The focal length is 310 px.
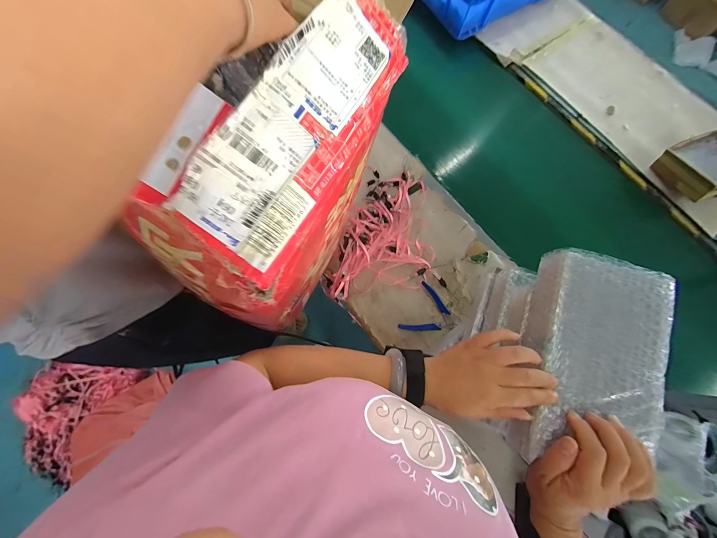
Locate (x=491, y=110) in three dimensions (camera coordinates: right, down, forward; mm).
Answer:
(415, -499, 965)

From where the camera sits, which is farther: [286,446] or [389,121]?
[389,121]

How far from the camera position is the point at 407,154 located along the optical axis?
764mm

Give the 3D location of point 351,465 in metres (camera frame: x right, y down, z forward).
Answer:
(-0.005, 0.144, 0.225)

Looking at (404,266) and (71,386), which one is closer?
(404,266)

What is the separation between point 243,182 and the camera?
8.56 inches

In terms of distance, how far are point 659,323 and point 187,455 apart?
50.5cm

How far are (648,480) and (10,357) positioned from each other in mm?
2204

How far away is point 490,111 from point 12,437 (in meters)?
2.466

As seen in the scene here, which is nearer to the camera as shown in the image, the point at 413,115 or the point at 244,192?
the point at 244,192

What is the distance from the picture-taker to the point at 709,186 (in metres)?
0.723

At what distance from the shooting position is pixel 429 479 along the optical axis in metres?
0.247

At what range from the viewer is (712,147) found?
32.55 inches

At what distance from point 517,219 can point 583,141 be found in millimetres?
260

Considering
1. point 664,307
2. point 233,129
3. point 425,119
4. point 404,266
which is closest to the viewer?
point 233,129

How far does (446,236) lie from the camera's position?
0.704 meters

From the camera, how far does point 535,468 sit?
1.140 ft

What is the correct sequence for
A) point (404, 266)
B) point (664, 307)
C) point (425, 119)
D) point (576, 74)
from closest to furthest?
point (664, 307), point (404, 266), point (576, 74), point (425, 119)

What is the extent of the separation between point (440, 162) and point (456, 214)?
1.643 feet

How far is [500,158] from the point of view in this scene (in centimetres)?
95.7

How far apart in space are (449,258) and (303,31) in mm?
546

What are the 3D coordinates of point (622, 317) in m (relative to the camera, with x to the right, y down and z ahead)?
(0.317, 0.058, 0.370)

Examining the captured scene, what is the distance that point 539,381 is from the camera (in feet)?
1.090
